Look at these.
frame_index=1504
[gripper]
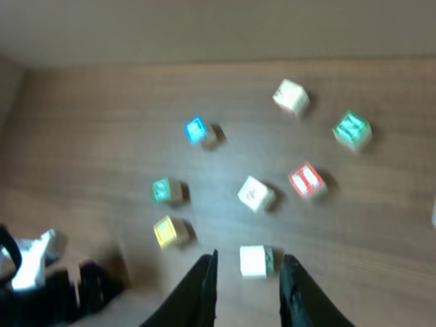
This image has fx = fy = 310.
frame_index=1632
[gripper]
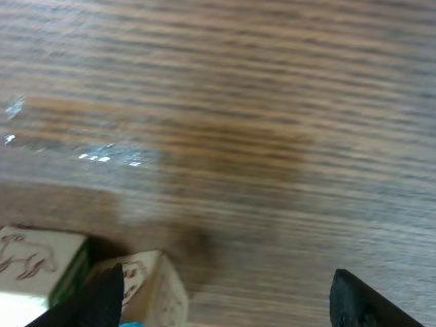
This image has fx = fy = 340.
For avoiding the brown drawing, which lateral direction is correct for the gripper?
right

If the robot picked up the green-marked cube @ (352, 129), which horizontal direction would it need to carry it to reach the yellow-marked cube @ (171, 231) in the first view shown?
left

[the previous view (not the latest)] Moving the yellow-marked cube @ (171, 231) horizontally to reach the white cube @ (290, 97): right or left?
right

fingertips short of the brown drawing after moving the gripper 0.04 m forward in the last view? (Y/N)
N

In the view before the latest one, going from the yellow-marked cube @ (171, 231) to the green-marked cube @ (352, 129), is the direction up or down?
up

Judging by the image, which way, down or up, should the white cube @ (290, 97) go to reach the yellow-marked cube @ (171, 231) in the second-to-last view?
down

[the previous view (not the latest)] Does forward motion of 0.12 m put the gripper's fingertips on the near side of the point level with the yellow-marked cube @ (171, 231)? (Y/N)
Y

